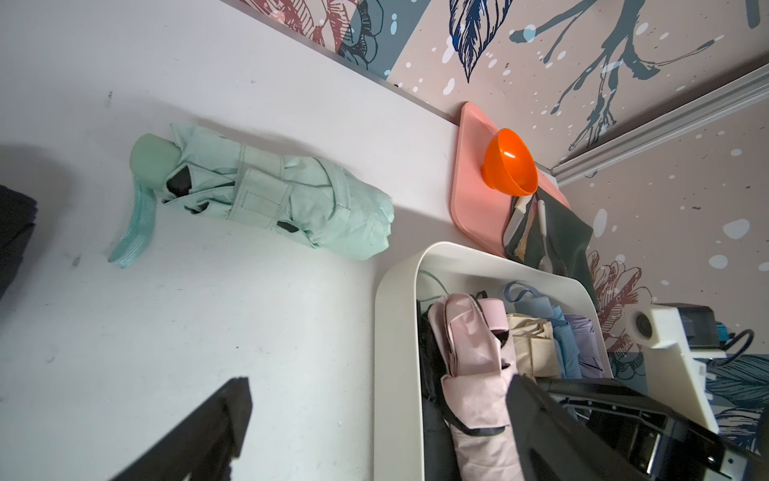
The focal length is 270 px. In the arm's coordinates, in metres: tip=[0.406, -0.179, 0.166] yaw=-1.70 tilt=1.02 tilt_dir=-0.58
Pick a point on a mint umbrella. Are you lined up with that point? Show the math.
Mint umbrella: pixel (266, 195)
Spot straight below the gripper: (267, 372)
Gap right in the image: about -0.032 m
Gap up in the image: about 0.108 m
Image right, in the arm's axes = (cos(yaw), sin(yaw)) = (cos(-1.70), sin(-1.70)) = (-0.129, -0.992)
Image up, in the arm's axes = (-sin(yaw), cos(yaw)) = (0.992, -0.129)
Move = gap right * image right + gap up * image up = -0.032 * (-0.129, -0.992) + 0.108 * (0.992, -0.129) = (0.111, 0.018) m
New position = tip + move = (0.406, -0.179) + (0.111, 0.018) = (0.517, -0.161) m
Distance to move = sqrt(0.111^2 + 0.018^2) = 0.112 m
Lined up (within 0.02 m)? 0.112 >= 0.02, so no
